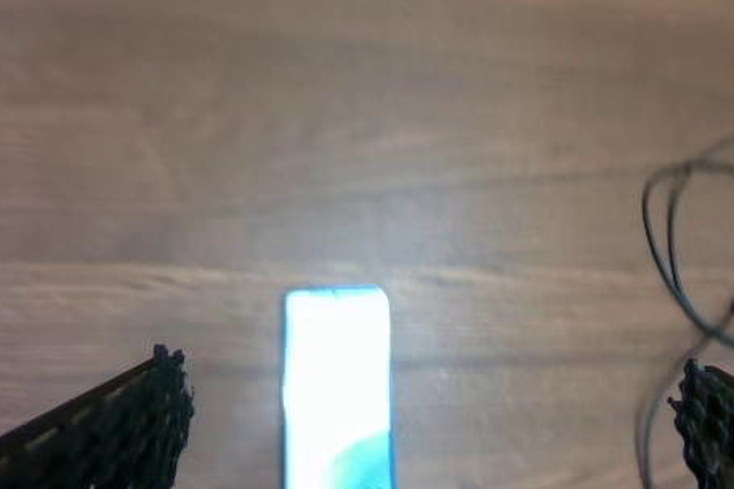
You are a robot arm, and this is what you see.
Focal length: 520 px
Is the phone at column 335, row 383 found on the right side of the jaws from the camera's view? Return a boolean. False
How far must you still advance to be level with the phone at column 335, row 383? In the pointing direction, the distance still to close between the jaws and the phone at column 335, row 383 is 21.0 cm.
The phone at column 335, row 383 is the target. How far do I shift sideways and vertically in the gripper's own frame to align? To center the phone at column 335, row 383 on the tool axis, the gripper moves 7.5 cm left and 21.3 cm down.
